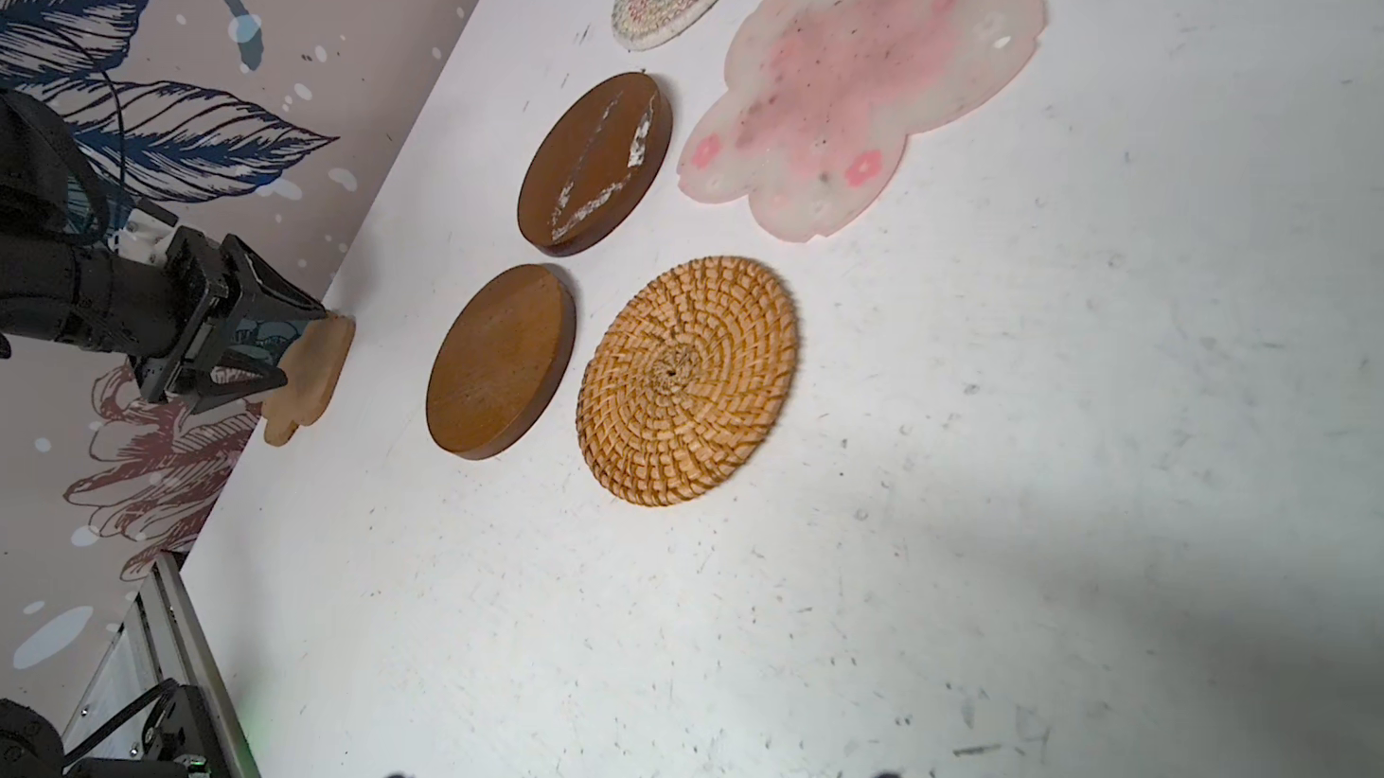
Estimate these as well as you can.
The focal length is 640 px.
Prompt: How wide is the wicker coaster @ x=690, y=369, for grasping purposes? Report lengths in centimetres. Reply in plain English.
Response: A grasp on the wicker coaster @ x=690, y=369 requires a jaw opening of about 10.6 centimetres.

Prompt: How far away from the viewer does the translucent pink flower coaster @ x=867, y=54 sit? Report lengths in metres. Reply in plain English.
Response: The distance between the lens and the translucent pink flower coaster @ x=867, y=54 is 0.270 metres.

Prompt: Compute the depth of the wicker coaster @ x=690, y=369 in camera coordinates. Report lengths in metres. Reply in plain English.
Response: The distance between the lens and the wicker coaster @ x=690, y=369 is 0.264 metres.

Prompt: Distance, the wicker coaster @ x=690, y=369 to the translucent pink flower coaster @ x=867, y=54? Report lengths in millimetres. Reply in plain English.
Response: The distance of the wicker coaster @ x=690, y=369 from the translucent pink flower coaster @ x=867, y=54 is about 147 millimetres.

